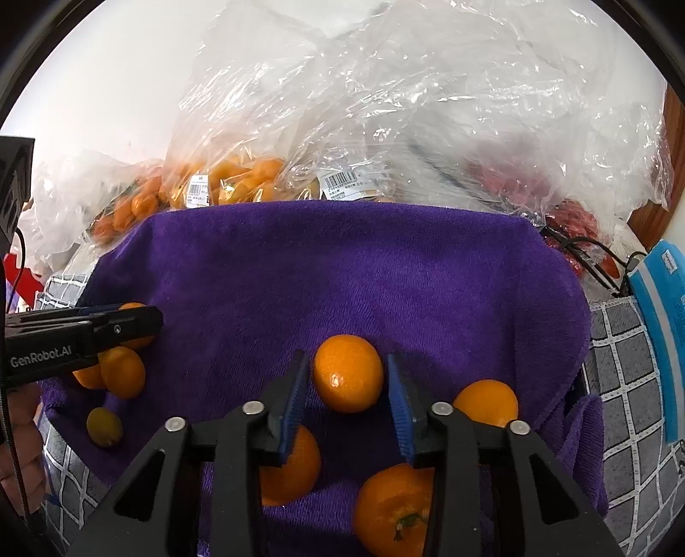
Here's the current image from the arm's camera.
**Question:** What is the true 3D distance from point (254, 88) to the purple towel located at (343, 274)? (in inches)
**Answer:** 7.8 in.

**Question:** Note to self: check how much farther point (364, 145) is from the camera than point (215, 424). (in inches)
**Answer:** 3.7 in.

**Question:** What's the depth of the purple towel located at (343, 274) in this frame? (in inches)
**Answer:** 6.7 in.

**Question:** Give me the direct distance from point (407, 289) to point (215, 424). (in inches)
**Answer:** 5.0 in.

